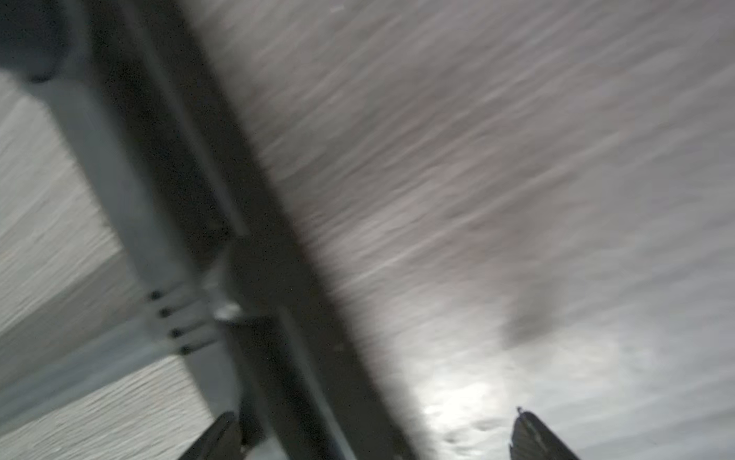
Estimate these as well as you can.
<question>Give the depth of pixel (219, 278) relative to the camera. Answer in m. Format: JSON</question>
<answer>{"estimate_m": 0.092}</answer>
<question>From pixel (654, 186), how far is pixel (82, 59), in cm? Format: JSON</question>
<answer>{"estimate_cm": 15.0}</answer>
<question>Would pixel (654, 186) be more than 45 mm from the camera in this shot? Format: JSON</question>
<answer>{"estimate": true}</answer>
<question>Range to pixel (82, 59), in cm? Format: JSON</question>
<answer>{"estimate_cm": 9.1}</answer>
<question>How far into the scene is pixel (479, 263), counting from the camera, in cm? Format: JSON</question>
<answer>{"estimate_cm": 10.7}</answer>
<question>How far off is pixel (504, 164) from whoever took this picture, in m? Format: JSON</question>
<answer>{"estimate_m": 0.099}</answer>
